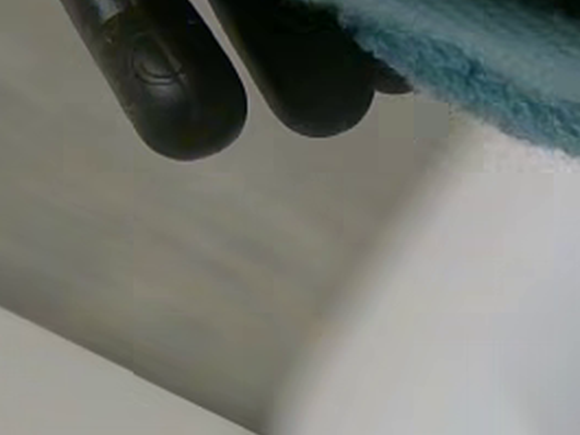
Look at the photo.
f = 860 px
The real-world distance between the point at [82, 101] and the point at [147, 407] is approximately 19.8cm.
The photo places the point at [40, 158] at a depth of 57.4cm.
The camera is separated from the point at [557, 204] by 44.4cm.
